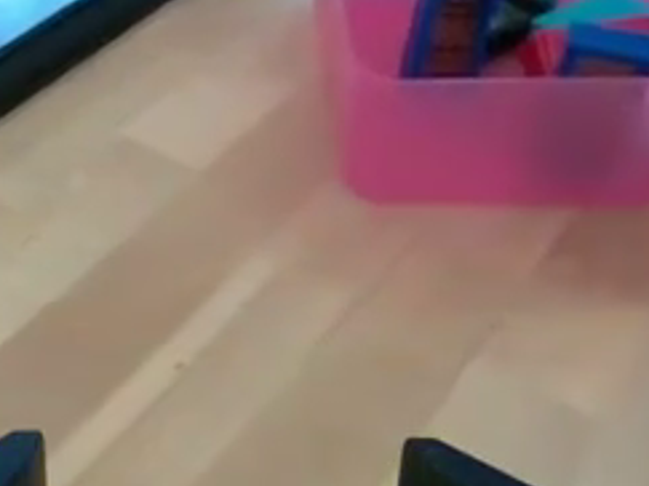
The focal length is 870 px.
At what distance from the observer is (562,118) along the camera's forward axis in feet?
1.182

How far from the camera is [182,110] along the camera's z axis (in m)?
0.418

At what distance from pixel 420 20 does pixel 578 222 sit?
11.4cm

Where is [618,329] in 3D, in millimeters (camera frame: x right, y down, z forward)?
(108, 34, 354)

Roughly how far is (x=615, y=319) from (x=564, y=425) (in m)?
0.058

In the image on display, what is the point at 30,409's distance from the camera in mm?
289

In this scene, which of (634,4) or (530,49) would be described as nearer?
(530,49)

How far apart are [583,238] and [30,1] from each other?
190.8 cm

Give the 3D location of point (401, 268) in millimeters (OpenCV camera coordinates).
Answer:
(29, 11, 363)

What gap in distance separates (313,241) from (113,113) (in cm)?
12.2

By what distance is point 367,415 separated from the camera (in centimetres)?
30.9

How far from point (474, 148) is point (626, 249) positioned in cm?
7.7

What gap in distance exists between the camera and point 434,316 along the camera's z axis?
0.346 metres

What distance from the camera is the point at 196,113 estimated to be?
0.418 meters

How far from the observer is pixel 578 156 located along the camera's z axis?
378 mm

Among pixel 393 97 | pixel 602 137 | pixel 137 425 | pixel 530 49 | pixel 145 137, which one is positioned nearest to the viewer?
pixel 137 425

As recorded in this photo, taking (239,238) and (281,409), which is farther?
(239,238)

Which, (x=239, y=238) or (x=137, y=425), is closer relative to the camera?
(x=137, y=425)

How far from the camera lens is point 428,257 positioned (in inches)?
14.51

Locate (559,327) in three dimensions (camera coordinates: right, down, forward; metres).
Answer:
(0.086, 0.033, 0.351)

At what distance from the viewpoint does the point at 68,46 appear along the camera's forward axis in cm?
42.8

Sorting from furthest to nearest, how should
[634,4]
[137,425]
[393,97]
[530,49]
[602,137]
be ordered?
[634,4], [530,49], [602,137], [393,97], [137,425]

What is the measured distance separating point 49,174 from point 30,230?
0.118 ft
